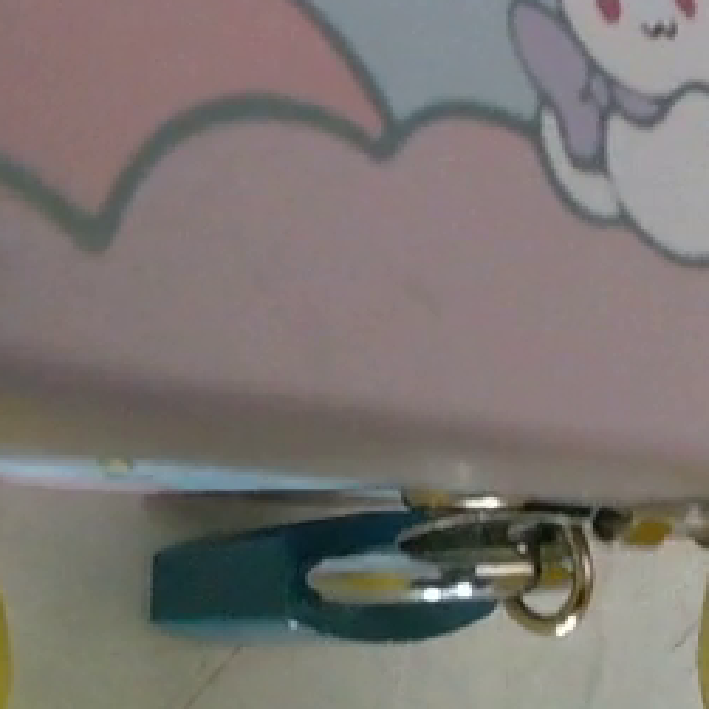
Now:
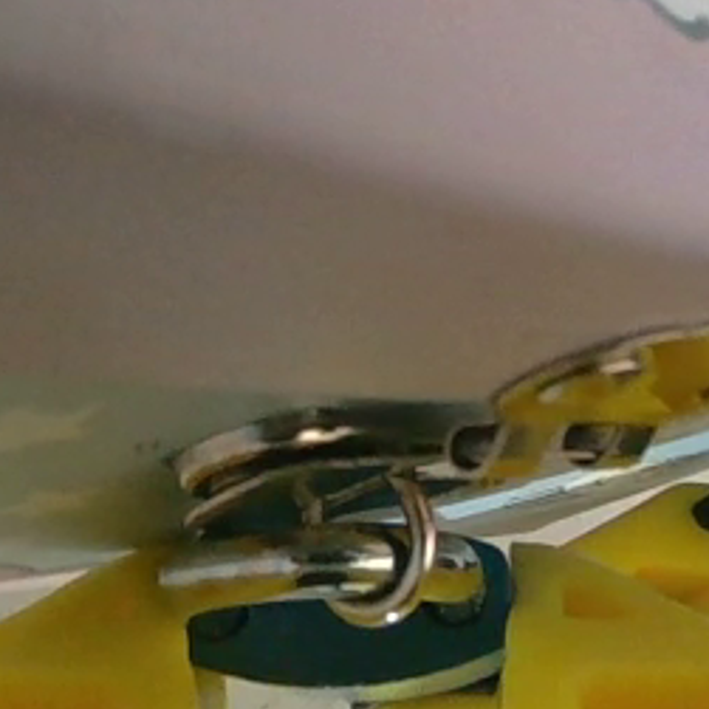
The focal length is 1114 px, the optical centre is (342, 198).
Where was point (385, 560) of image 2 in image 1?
moved
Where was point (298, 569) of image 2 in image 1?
moved
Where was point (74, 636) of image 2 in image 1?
on the gripper
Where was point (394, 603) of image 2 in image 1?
moved
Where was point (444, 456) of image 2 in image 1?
on the gripper
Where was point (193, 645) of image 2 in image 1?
on the gripper
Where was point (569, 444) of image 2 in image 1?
on the gripper
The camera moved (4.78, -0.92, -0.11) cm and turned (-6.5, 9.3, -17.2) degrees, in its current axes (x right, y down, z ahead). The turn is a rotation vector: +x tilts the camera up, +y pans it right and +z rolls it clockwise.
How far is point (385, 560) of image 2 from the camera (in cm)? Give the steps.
Same point in image 1: it moved, so can't triangulate
Estimated depth ~ 7.5 cm
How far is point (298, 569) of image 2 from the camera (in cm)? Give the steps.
Same point in image 1: it moved, so can't triangulate
Estimated depth ~ 7.5 cm
